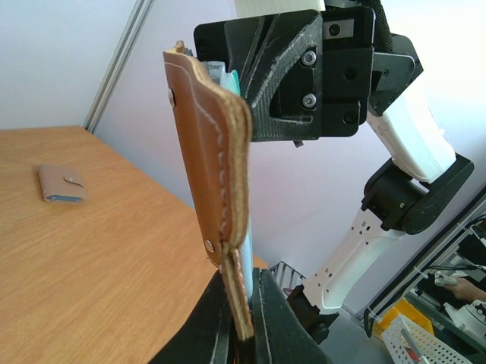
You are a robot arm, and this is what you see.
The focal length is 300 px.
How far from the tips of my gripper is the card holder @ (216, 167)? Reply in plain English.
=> Distance from the claw tips to the card holder @ (216, 167) is estimated at 43 millimeters.
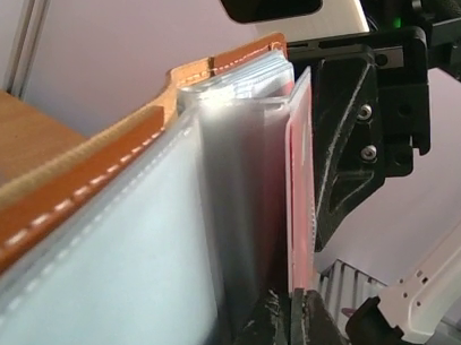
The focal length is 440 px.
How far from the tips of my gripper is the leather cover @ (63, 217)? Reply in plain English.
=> Distance from the claw tips to the leather cover @ (63, 217) is estimated at 55 millimeters.
